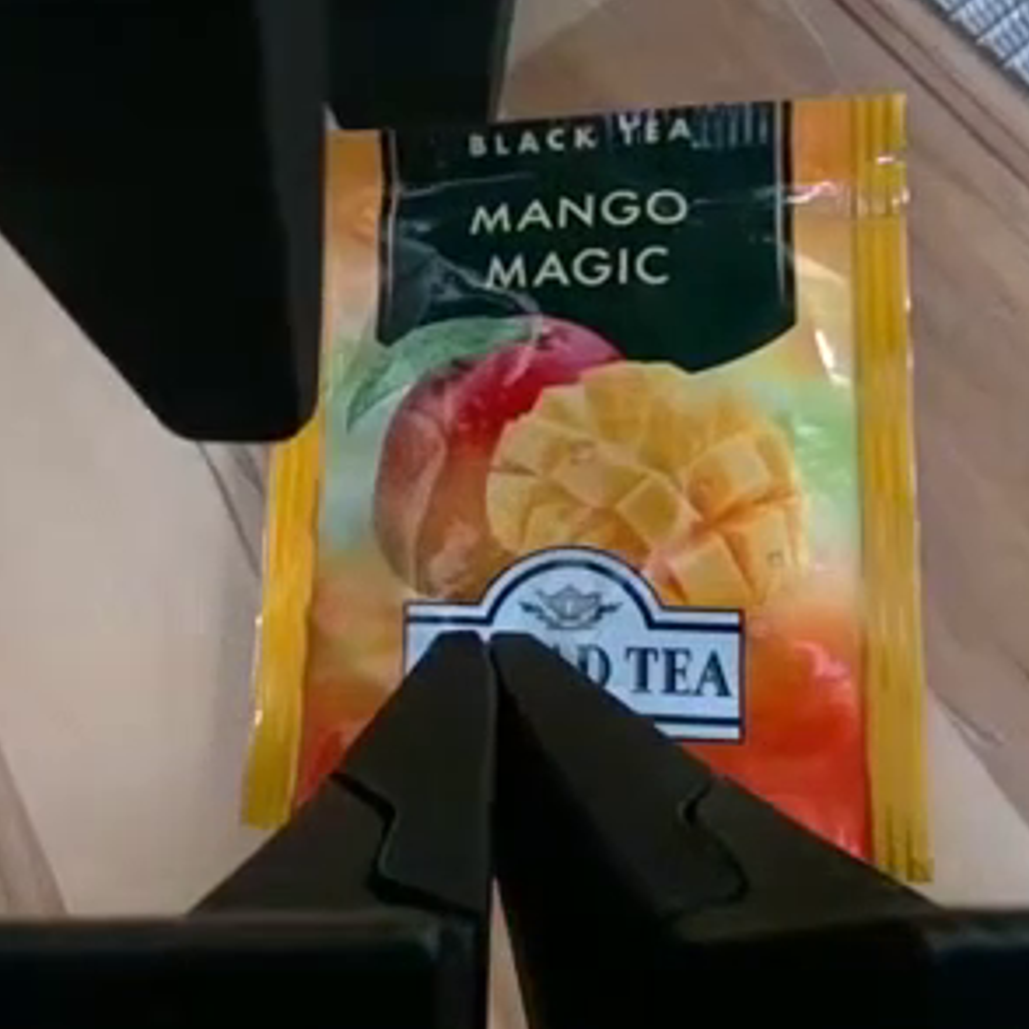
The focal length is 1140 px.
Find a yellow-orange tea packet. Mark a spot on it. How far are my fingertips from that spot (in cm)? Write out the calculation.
Where the fingertips would meet: at (505, 676), depth ~ 10.9 cm
Yellow-orange tea packet: at (596, 467), depth ~ 10.8 cm
Ahead = object depth - fingertip depth = 10.8 - 10.9 = -0.1 cm
Right of the fingertips ~ 0.8 cm
Down from the fingertips ~ -2.0 cm
Total distance = sqrt(ahead**2 + right**2 + down**2) = sqrt((-0.1)**2 + 0.8**2 + (-2.0)**2) = 2.2 cm
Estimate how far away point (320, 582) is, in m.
0.113
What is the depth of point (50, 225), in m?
0.078
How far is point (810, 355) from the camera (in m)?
0.106
